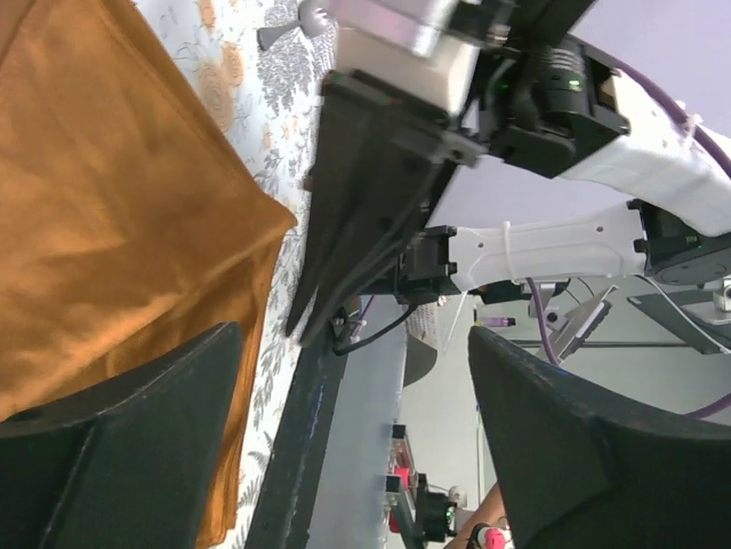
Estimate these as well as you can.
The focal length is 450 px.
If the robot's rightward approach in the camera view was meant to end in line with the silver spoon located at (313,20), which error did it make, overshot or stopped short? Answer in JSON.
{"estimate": "overshot"}
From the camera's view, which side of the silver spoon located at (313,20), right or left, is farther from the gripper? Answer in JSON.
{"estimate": "left"}
